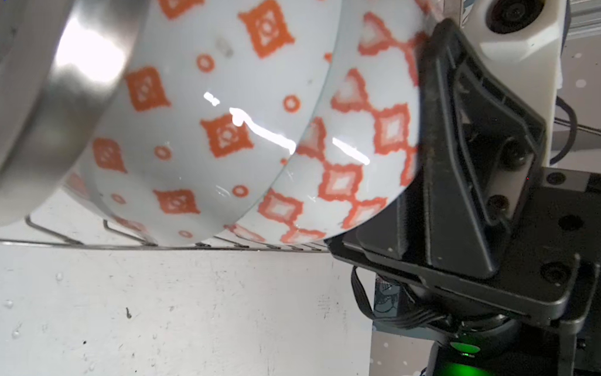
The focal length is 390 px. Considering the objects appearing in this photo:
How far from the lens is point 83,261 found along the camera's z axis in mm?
197

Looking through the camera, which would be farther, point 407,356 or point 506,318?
point 407,356

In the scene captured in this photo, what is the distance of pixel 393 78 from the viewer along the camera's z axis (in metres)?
0.123

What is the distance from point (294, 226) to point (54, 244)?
0.134 meters

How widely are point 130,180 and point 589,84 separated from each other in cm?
81.4

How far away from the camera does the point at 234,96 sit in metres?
0.089

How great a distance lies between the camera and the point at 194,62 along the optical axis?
3.25 inches

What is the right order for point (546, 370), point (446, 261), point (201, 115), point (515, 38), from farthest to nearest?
1. point (546, 370)
2. point (515, 38)
3. point (446, 261)
4. point (201, 115)

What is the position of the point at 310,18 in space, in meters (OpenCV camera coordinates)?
(0.001, -0.035, 0.095)

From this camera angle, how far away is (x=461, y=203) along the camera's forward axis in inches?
5.68

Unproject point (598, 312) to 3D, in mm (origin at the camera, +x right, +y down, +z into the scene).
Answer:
(136, 57, 215)

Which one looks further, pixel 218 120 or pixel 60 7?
pixel 218 120

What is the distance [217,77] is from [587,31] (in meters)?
0.829

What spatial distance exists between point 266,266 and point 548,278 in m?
0.262

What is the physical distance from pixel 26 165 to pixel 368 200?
0.344 ft

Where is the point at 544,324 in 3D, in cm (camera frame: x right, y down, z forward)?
(8.5, 4.7, 16.1)

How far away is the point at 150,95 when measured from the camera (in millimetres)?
82

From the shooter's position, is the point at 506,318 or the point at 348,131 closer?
the point at 348,131

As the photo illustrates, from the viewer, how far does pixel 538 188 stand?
0.594 feet

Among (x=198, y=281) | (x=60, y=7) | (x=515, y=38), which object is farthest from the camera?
(x=198, y=281)

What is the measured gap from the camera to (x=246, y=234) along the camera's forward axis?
132mm

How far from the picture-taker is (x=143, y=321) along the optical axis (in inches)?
9.31

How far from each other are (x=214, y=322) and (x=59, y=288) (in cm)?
14.5
